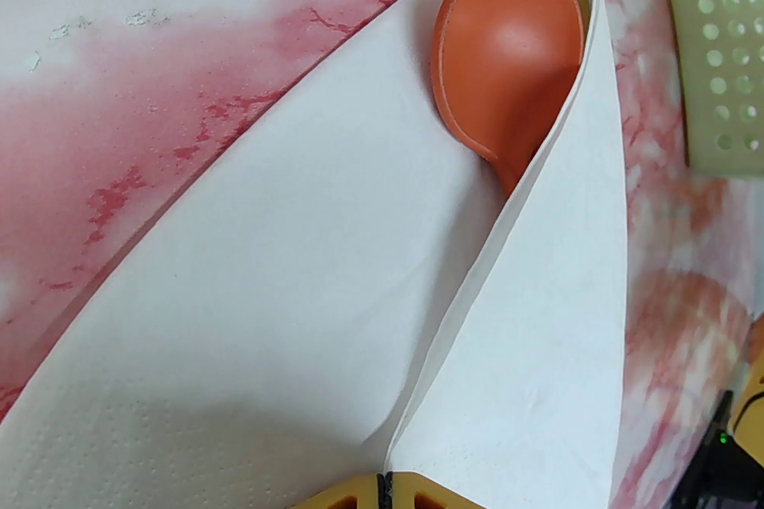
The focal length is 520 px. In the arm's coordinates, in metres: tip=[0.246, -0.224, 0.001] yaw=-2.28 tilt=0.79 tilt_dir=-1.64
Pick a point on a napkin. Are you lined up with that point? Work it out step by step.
Napkin: at (340, 306)
Spot straight below the gripper: (355, 477)
Error right in the image ≈ -0.004 m
Error up in the image ≈ 0.035 m
Image right, in the arm's axes = (cos(yaw), sin(yaw)) = (cos(-2.28), sin(-2.28)) = (-0.651, -0.759)
Image up, in the arm's axes = (-sin(yaw), cos(yaw)) = (0.759, -0.651)
Move = error right × image right + error up × image up = -0.004 × (-0.651, -0.759) + 0.035 × (0.759, -0.651) = (0.029, -0.020) m
New position = tip + move = (0.246, -0.224) + (0.029, -0.020) = (0.275, -0.244) m
Distance to move = √(0.029² + (-0.020)²) = 0.035 m
Lined up (within 0.02 m)? 0.035 ≥ 0.02, so no
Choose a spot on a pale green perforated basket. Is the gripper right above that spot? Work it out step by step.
Pale green perforated basket: at (749, 64)
Spot straight below the gripper: (355, 477)
Error right in the image ≈ 0.212 m
Error up in the image ≈ 0.131 m
Image right, in the arm's axes = (cos(yaw), sin(yaw)) = (cos(-2.28), sin(-2.28)) = (-0.651, -0.759)
Image up, in the arm's axes = (-sin(yaw), cos(yaw)) = (0.759, -0.651)
Move = error right × image right + error up × image up = 0.212 × (-0.651, -0.759) + 0.131 × (0.759, -0.651) = (-0.039, -0.246) m
New position = tip + move = (0.246, -0.224) + (-0.039, -0.246) = (0.207, -0.470) m
Distance to move = √((-0.039)² + (-0.246)²) = 0.249 m
Lined up (within 0.02 m)? 0.249 ≥ 0.02, so no
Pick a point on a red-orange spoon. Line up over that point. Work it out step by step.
Red-orange spoon: at (507, 53)
Spot straight below the gripper: (355, 477)
Error right in the image ≈ 0.027 m
Error up in the image ≈ 0.082 m
Image right, in the arm's axes = (cos(yaw), sin(yaw)) = (cos(-2.28), sin(-2.28)) = (-0.651, -0.759)
Image up, in the arm's axes = (-sin(yaw), cos(yaw)) = (0.759, -0.651)
Move = error right × image right + error up × image up = 0.027 × (-0.651, -0.759) + 0.082 × (0.759, -0.651) = (0.045, -0.074) m
New position = tip + move = (0.246, -0.224) + (0.045, -0.074) = (0.291, -0.298) m
Distance to move = √(0.045² + (-0.074)²) = 0.087 m
Lined up already (within 0.02 m)? 0.087 ≥ 0.02, so no
